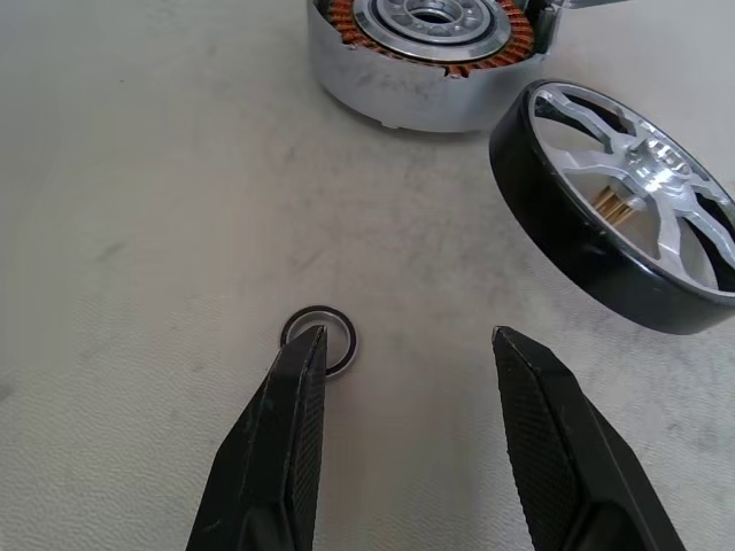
<question>When you look at this photo, can you tell me which of the two, the point at (x=449, y=17) or the point at (x=416, y=402), is positioned farther away from the camera that took it? Reply in plain English.</question>
<answer>For the point at (x=449, y=17) versus the point at (x=416, y=402), the deeper object is the point at (x=449, y=17).</answer>
<question>Identify whichever of the point at (x=286, y=233) and the point at (x=484, y=16) lies farther from the camera. Reply in plain English.</question>
<answer>Of the two, the point at (x=286, y=233) and the point at (x=484, y=16), the farther is the point at (x=484, y=16).</answer>
<question>farther from camera: the point at (x=508, y=64) than the point at (x=242, y=32)? (yes/no)</question>
<answer>no</answer>
